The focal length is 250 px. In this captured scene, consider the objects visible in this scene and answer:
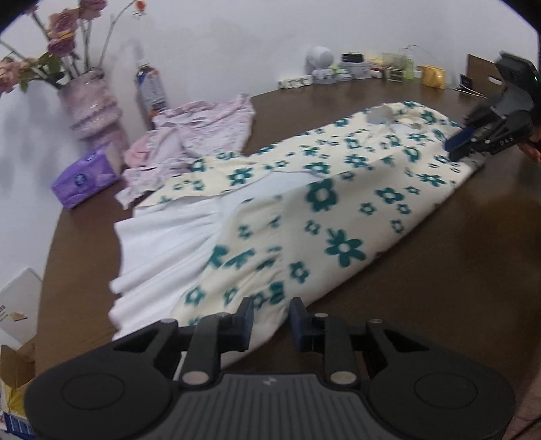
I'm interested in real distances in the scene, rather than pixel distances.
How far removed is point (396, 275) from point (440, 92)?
31.38 inches

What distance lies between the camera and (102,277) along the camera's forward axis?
0.773ft

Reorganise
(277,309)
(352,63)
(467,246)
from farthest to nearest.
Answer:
(352,63) > (467,246) > (277,309)

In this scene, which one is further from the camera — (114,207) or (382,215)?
(114,207)

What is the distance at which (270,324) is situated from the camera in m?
0.157

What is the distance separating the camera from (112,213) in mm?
324

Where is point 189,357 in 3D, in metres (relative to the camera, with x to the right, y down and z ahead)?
(-0.025, 0.035, 0.069)

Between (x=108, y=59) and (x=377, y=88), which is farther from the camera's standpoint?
(x=377, y=88)

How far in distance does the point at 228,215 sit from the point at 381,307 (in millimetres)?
173

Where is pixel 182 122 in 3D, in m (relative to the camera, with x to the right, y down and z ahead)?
(-0.177, -0.248, 0.443)

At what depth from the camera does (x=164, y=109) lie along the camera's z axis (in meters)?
0.508

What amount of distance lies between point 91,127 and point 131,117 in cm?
15.4

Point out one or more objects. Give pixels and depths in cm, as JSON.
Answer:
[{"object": "dark brown wooden table", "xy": [439, 270], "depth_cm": 17.2}, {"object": "bottle", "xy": [150, 87], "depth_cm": 45.6}, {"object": "white frilly hem", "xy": [163, 247], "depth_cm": 23.7}, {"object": "purple tissue pack", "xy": [84, 178], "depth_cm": 35.7}]

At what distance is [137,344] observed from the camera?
0.078 metres

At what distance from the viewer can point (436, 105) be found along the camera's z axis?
0.469 metres

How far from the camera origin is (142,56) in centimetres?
44.1

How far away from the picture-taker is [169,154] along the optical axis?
396 mm

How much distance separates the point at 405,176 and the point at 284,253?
0.517 ft
